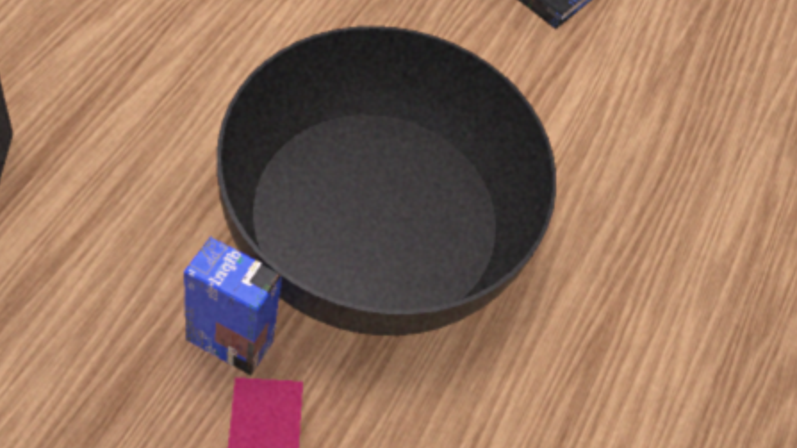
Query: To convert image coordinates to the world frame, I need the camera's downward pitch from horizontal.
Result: 59 deg
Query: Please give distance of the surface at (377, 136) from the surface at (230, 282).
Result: 0.139 meters
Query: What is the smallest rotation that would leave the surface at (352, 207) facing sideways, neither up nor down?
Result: 90 deg
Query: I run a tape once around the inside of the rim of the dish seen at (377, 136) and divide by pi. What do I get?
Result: 0.140 meters
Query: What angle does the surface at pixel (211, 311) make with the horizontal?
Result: 90 deg
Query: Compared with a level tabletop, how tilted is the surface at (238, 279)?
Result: 0 deg
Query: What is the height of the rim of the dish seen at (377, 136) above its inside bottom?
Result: 0.047 meters
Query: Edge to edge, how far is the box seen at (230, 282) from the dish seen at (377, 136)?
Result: 0.004 meters
